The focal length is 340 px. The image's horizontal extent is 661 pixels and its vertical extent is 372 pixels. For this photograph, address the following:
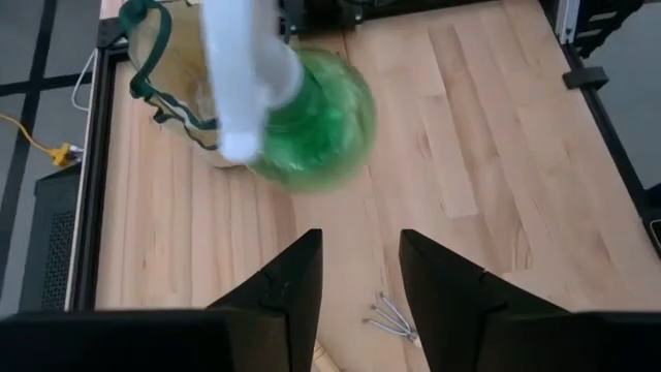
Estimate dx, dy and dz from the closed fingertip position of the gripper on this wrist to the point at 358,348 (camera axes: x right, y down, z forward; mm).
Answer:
(21, 173, 290)

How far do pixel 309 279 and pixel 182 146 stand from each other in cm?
48.7

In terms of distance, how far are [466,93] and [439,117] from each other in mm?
60

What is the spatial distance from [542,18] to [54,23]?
227.3 cm

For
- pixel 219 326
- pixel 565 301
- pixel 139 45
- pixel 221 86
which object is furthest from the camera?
pixel 565 301

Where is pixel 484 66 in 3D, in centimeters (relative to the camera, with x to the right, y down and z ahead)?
(23.7, -19.1, 51.8)

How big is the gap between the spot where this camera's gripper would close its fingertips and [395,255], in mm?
338

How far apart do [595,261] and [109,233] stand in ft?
2.124

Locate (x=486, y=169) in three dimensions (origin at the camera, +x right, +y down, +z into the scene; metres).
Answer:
(0.214, -0.027, 0.463)

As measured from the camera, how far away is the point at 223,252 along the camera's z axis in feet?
1.469

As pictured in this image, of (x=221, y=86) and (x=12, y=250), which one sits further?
(x=12, y=250)

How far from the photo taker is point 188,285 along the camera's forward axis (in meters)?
0.437

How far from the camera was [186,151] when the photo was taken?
1.646 ft

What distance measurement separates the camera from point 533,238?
430 millimetres

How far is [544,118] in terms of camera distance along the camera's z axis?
0.484m

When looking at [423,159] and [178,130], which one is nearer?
[178,130]

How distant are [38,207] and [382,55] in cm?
73.0

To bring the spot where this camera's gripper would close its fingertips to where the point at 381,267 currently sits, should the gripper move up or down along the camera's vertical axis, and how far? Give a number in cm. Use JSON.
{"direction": "down", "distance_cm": 8.1}

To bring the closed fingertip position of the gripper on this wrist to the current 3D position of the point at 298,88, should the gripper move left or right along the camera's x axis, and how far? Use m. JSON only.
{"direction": "left", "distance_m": 0.025}

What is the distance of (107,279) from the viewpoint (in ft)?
1.461

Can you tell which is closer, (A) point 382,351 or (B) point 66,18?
(A) point 382,351

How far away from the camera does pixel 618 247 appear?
420mm

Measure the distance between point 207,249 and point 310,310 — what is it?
407mm

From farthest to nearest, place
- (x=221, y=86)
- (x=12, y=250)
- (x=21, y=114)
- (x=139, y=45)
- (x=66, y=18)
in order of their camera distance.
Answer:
(x=66, y=18) > (x=21, y=114) > (x=12, y=250) > (x=139, y=45) > (x=221, y=86)

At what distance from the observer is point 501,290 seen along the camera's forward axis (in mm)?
65

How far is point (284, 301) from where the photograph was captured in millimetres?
63

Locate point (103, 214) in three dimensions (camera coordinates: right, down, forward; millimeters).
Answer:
(-330, 36, 477)
